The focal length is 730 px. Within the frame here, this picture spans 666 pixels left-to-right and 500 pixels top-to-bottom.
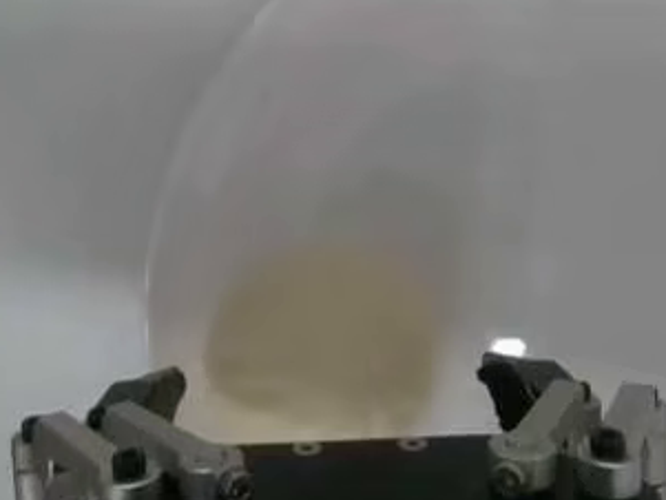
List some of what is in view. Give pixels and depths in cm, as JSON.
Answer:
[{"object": "plate", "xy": [578, 120], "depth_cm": 25.7}]

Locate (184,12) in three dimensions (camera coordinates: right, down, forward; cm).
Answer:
(-5.4, -8.6, 25.6)

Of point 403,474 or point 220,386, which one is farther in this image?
point 220,386

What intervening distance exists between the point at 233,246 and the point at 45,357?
81 millimetres

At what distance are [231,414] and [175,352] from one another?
0.030 m

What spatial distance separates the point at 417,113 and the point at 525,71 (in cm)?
4.0

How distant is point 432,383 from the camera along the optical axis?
265mm

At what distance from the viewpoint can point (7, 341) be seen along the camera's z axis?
26.3cm

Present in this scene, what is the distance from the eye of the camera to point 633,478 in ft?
0.495

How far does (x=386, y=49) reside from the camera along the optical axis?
250 mm

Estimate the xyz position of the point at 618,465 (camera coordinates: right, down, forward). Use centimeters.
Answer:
(5.7, 4.3, 15.0)

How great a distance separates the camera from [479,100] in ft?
0.838

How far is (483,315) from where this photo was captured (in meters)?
0.265

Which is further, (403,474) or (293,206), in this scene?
(293,206)

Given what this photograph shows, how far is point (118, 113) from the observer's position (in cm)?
25.8

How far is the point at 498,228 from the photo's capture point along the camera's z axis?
0.262 metres

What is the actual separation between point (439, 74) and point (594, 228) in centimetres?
7.7
